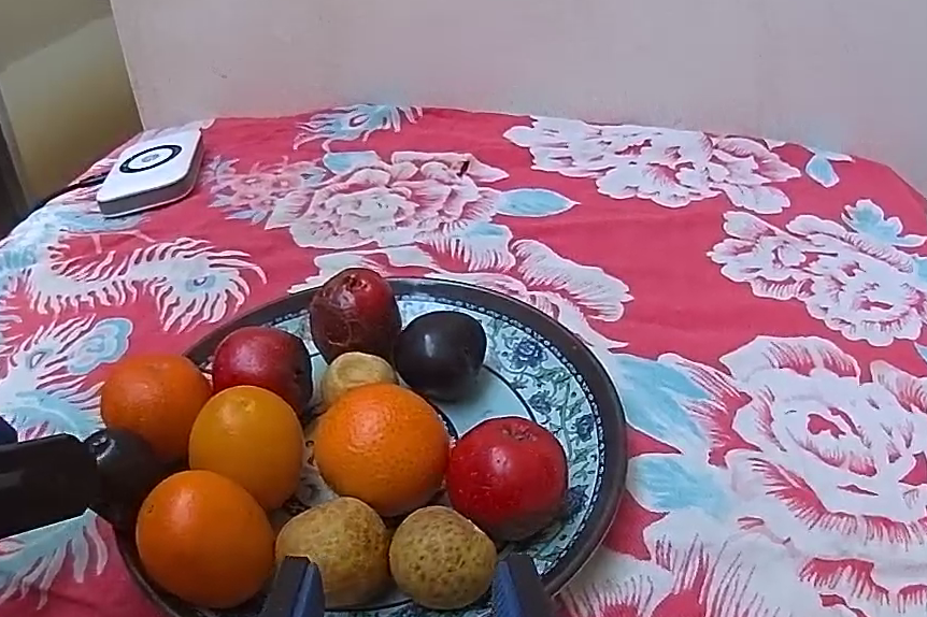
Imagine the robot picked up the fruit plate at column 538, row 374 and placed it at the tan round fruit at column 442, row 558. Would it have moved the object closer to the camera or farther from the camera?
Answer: closer
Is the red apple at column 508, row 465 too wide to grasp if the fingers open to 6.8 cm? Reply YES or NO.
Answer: NO
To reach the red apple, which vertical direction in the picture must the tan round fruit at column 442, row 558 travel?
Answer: up
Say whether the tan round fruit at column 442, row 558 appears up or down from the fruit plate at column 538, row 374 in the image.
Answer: down
